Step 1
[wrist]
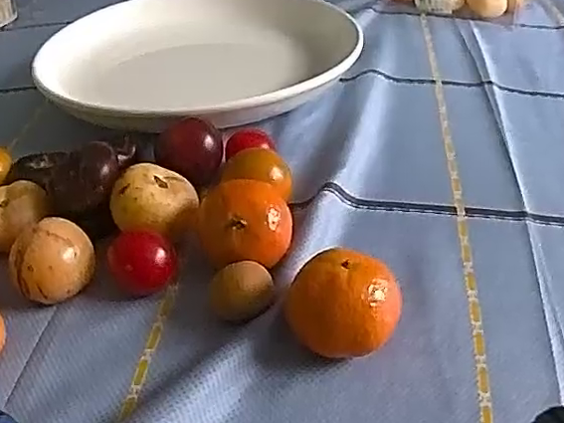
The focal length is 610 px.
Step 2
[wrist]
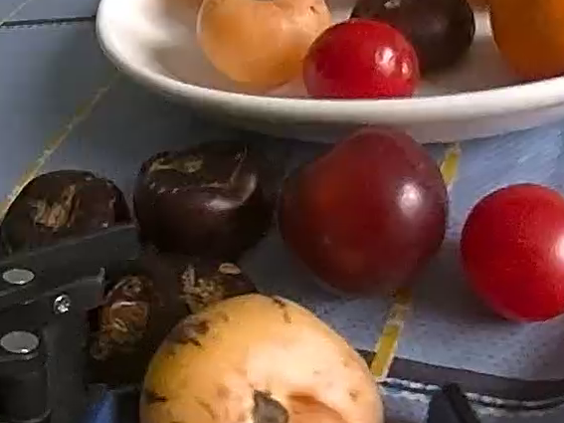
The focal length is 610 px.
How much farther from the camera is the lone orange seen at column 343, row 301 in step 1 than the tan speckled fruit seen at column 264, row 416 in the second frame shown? 139 millimeters
